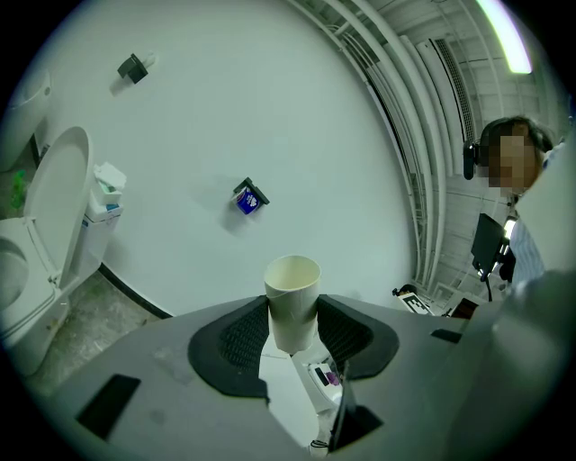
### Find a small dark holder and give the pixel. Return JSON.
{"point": [257, 192]}

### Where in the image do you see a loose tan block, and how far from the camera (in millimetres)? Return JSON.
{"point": null, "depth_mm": null}

